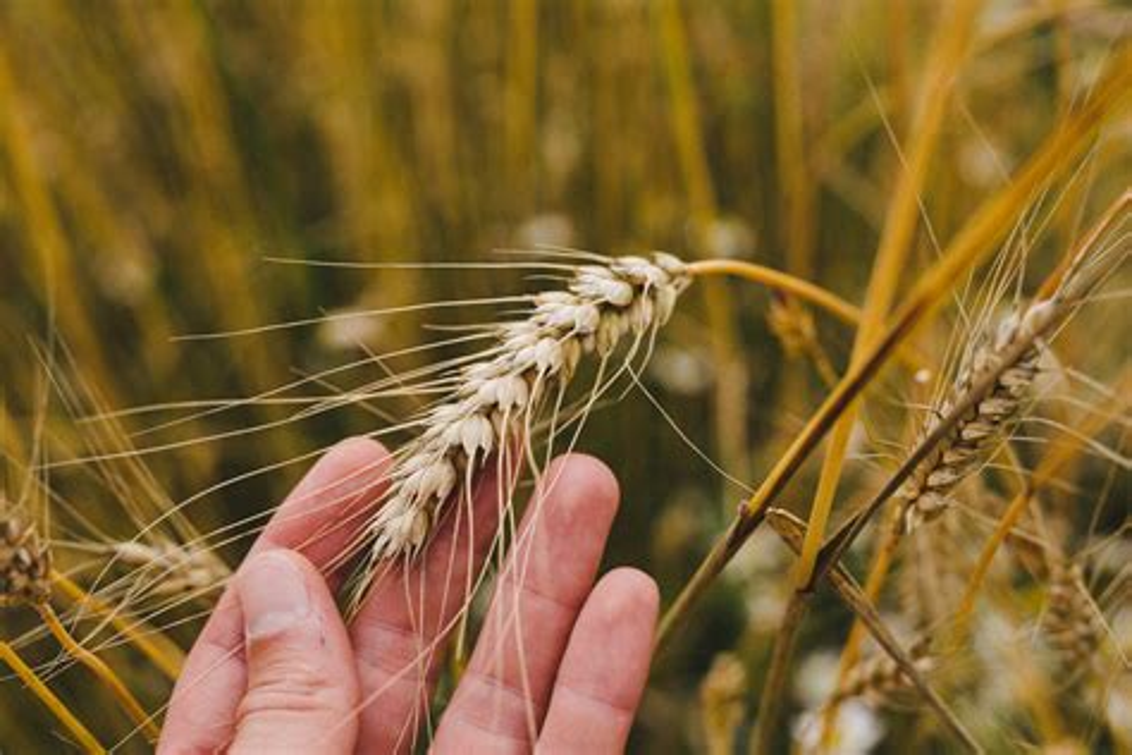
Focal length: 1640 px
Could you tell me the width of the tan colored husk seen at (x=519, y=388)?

1.4 centimeters.

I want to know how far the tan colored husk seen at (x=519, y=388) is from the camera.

30.3 centimeters.

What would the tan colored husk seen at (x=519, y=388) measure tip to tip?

7.6 centimeters.

